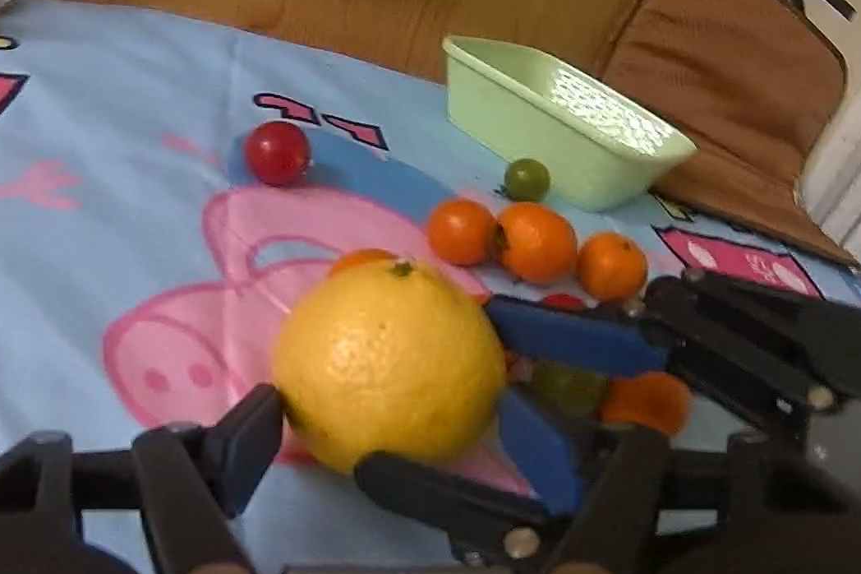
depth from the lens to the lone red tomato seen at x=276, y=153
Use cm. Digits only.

26.3

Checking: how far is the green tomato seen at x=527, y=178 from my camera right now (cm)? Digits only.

34.4

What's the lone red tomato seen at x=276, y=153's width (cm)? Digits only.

3.1

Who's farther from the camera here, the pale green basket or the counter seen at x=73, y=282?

pale green basket

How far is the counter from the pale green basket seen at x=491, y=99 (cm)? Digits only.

28.7

